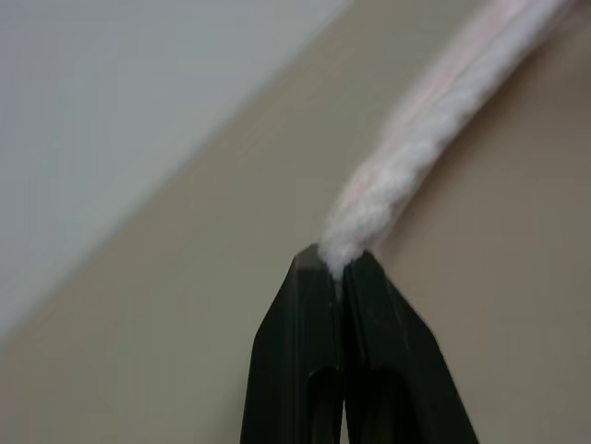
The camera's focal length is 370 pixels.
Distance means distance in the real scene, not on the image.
**Please give distance of the spot at pixel (380, 275) from the spot at pixel (384, 189).**
A straight line from the spot at pixel (380, 275) to the spot at pixel (384, 189) would be 24 mm long.

**What is the distance between the camera and the spot at pixel (384, 189)?**
In this image, the depth of the spot at pixel (384, 189) is roughly 89 mm.

**How far off is the spot at pixel (380, 275) from whoever took this picture?**
The camera depth at the spot at pixel (380, 275) is 75 mm.

